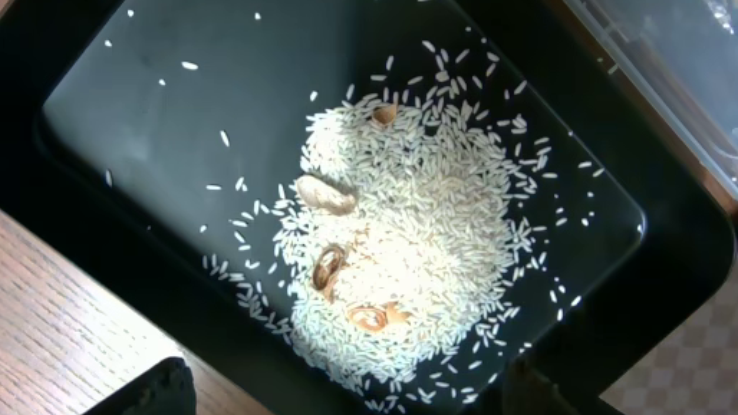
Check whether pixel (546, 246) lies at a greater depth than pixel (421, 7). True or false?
true
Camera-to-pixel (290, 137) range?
20.4 centimetres
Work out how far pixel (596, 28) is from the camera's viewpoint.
20.3 centimetres
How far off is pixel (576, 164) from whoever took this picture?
22.2 centimetres
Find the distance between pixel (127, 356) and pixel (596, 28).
26.4 centimetres
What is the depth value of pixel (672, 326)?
20.6 centimetres
